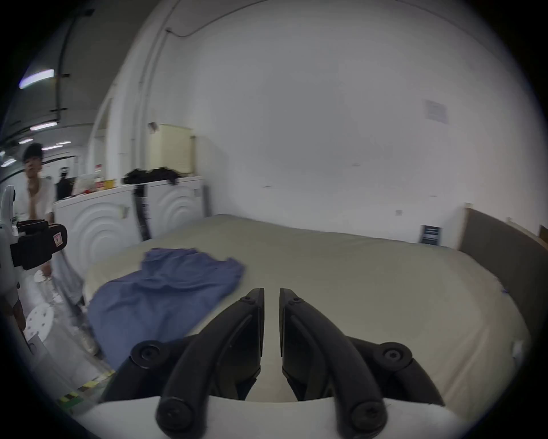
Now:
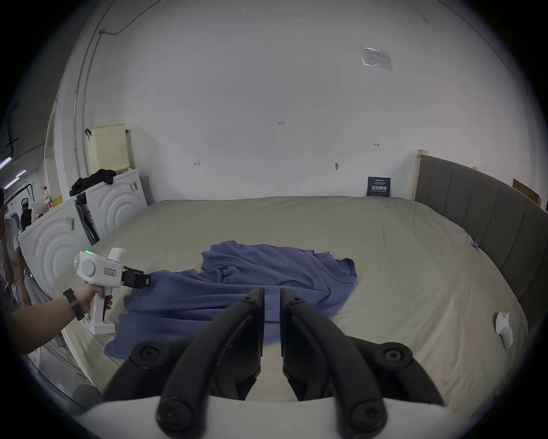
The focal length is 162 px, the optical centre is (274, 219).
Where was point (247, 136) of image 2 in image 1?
[324, 171]
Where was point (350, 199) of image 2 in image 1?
[408, 245]
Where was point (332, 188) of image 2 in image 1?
[391, 232]
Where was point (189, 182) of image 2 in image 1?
[254, 202]
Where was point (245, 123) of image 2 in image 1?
[323, 158]
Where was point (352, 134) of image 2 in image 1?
[415, 184]
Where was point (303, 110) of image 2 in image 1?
[377, 156]
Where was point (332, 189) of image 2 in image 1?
[391, 233]
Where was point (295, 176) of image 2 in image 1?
[361, 217]
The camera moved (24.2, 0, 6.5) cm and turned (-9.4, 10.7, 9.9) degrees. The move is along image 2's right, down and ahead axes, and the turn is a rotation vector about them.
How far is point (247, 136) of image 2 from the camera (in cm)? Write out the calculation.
Match in image 1: (324, 171)
Lens distortion: too large to triangulate
Estimated depth ≈ 94.7 cm
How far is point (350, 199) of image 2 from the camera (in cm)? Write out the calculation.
Match in image 1: (408, 245)
Lens distortion: too large to triangulate
Estimated depth ≈ 88.8 cm
